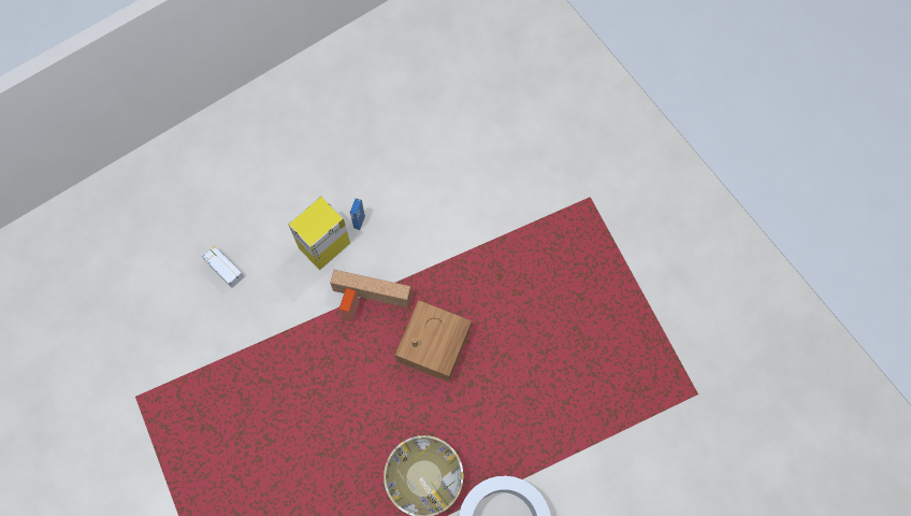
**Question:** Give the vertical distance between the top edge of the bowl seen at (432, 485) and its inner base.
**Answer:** Approx. 3.7 cm

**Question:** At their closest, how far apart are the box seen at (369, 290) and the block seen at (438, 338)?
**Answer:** Approx. 1.3 cm

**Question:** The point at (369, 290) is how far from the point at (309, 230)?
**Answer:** Approx. 10.5 cm

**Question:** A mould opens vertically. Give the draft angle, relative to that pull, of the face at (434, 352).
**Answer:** Approx. 90°

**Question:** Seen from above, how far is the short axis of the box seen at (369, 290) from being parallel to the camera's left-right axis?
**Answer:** Approx. 81°

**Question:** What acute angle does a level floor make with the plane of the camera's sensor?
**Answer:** Approx. 18°

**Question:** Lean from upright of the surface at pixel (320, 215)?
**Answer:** Approx. 90°

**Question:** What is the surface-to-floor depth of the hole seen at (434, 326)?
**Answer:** Approx. 0.4 cm

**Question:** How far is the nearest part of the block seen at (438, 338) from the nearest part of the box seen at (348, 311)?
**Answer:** Approx. 7.1 cm

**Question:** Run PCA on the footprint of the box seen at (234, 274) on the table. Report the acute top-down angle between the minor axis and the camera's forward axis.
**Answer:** Approx. 44°

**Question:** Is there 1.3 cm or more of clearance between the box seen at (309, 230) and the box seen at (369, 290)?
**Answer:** Yes

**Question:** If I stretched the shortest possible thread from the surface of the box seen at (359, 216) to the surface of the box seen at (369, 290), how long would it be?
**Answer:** Approx. 7.0 cm

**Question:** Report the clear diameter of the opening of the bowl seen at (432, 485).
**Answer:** Approx. 8.8 cm

